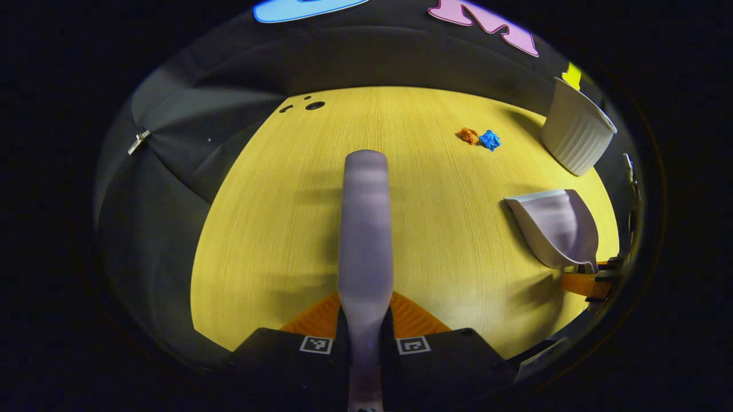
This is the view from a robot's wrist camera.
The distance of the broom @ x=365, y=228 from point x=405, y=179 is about 152 millimeters.
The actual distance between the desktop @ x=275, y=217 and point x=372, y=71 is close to 508 millimeters.
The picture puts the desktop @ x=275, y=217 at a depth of 230 millimeters.
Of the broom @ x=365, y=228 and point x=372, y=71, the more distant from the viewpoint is point x=372, y=71.
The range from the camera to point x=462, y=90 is 412 millimeters.
